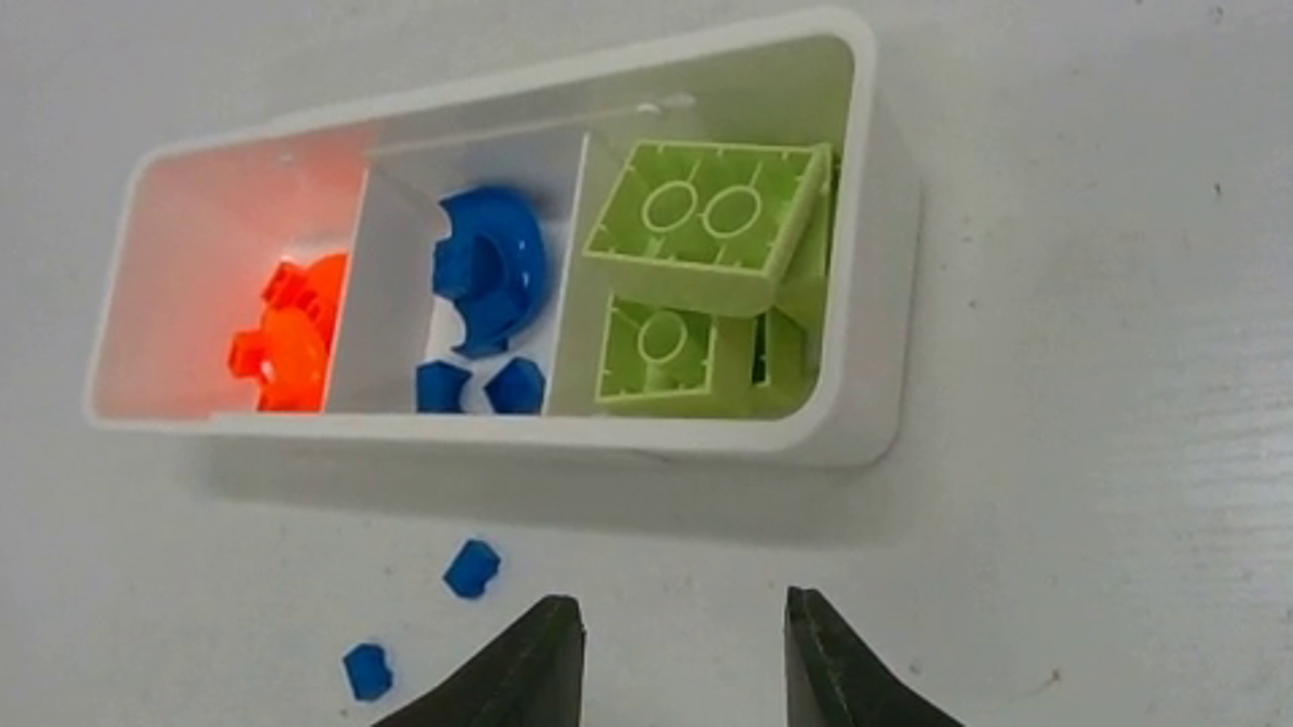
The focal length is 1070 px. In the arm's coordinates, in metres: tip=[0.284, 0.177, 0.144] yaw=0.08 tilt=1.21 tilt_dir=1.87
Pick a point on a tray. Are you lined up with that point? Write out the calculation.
Tray: pixel (880, 228)
Spot straight below the gripper: (965, 680)
Offset right in the picture: about 0.003 m
Offset up in the picture: about 0.096 m
Picture right, in the arm's axes = (cos(yaw), sin(yaw)) = (cos(0.08), sin(0.08)) = (0.997, 0.080)
Picture up, in the arm's axes = (-sin(yaw), cos(yaw)) = (-0.080, 0.997)
Move = offset right * picture right + offset up * picture up = 0.003 * (0.997, 0.080) + 0.096 * (-0.080, 0.997) = (-0.005, 0.096) m
New position = tip + move = (0.284, 0.177) + (-0.005, 0.096) = (0.279, 0.273) m
Length of the move = sqrt((-0.005)^2 + 0.096^2) = 0.096 m
Lined up (within 0.02 m)? 0.096 >= 0.02, so no
